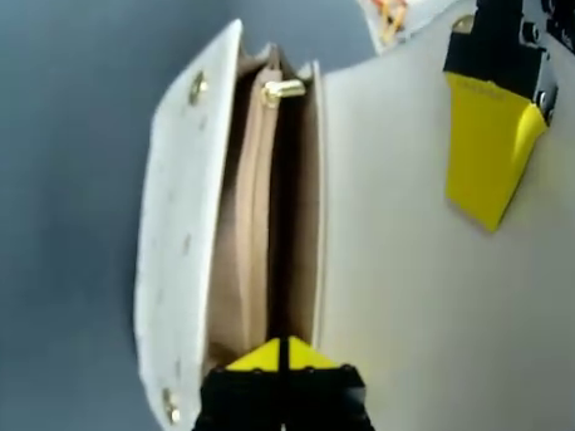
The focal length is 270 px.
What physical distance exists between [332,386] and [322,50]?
411mm

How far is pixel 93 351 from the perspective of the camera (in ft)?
0.450

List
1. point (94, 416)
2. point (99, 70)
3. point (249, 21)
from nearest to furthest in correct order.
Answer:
point (94, 416) < point (99, 70) < point (249, 21)

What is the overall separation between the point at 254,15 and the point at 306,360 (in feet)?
1.208

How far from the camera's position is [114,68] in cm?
17.0

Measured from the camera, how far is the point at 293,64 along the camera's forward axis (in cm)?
30.1

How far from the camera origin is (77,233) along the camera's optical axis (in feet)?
0.477

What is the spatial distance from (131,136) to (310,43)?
11.38 inches

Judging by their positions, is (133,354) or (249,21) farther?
(249,21)

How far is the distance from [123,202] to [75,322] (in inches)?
3.77

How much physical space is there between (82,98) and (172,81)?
83mm

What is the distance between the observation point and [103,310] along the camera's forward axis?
0.489 feet

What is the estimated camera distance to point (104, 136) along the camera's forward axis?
0.540ft

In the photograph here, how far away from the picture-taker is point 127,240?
0.556 feet

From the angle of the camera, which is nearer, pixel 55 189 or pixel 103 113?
pixel 55 189

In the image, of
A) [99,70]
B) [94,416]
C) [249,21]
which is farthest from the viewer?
[249,21]

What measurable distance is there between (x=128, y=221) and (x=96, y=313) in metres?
0.072

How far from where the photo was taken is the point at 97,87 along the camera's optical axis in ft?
0.525

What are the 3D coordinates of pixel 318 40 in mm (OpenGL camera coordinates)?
(47, 268, -344)

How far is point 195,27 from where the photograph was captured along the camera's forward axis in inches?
8.73

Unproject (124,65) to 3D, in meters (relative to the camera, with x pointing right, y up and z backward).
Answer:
(-0.140, 0.135, -0.176)

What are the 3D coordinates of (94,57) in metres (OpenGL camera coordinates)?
(-0.165, 0.144, -0.157)

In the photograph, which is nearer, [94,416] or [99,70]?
[94,416]
